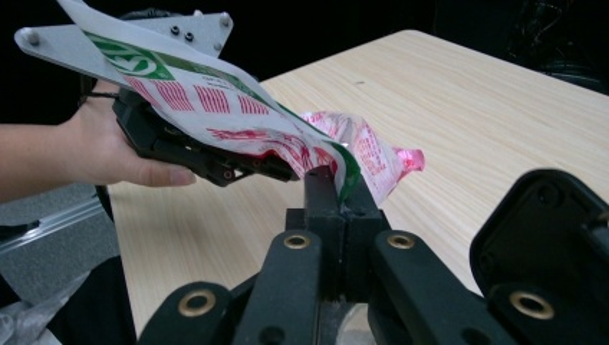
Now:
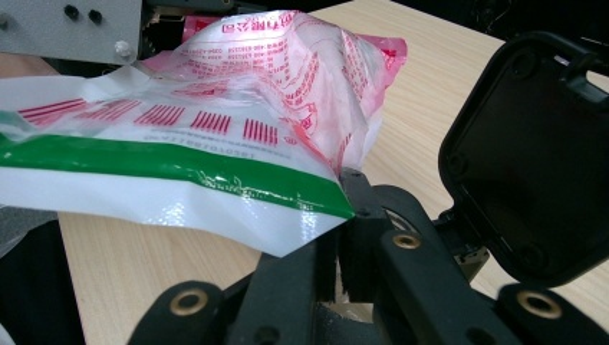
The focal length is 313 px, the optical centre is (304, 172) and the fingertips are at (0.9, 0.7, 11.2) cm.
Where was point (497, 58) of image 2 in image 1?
[520, 184]
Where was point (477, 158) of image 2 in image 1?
[507, 263]
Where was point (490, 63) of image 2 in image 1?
[515, 185]
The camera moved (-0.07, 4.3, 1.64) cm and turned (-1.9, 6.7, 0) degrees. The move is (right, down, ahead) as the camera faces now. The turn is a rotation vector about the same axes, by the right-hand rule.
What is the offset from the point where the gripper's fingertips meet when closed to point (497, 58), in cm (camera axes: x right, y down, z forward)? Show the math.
Match in image 1: (520, 184)
Lens distortion: small
Without the rotation = (520, 184) rotated by (1.9, -6.7, 0) degrees = (470, 173)
Parallax in y = 173 - 58 = 115 px
Pixels from centre = 173 - 172 = 1 px
Depth = (focal length * move down - pixels from centre * move ahead) / parallax = (313 * 4.3 - 1 * 1.64) / 115 = (1345.9 - 1.64) / 115 = 1344.26 / 115 = 11.7 cm
Right of the camera = (x - centre x) * depth / focal length = (497 - 304) * 11.7 / 313 = 7.2 cm
Down from the camera = (y - centre y) * depth / focal length = (58 - 172) * 11.7 / 313 = -4.3 cm
Offset = (right, down, depth) - fingertips = (7.2, -4.3, 11.7) - (0.9, 0.7, 11.2) = (6.3, -5.0, 0.5) cm
Between the fingers? no
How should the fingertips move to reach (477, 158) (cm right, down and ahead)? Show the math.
Match in image 1: (507, 263)
Lens distortion: small
Without the rotation = (507, 263) rotated by (1.9, -6.7, 0) degrees = (457, 246)
Parallax in y = 246 - 158 = 88 px
Pixels from centre = 246 - 172 = 74 px
Depth = (focal length * move down - pixels from centre * move ahead) / parallax = (313 * 4.3 - 74 * 1.64) / 88 = (1345.9 - 121.36) / 88 = 1224.54 / 88 = 13.9 cm
Right of the camera = (x - centre x) * depth / focal length = (477 - 304) * 13.9 / 313 = 7.7 cm
Down from the camera = (y - centre y) * depth / focal length = (158 - 172) * 13.9 / 313 = -0.6 cm
Offset = (right, down, depth) - fingertips = (7.7, -0.6, 13.9) - (0.9, 0.7, 11.2) = (6.8, -1.3, 2.7) cm
Between the fingers? no
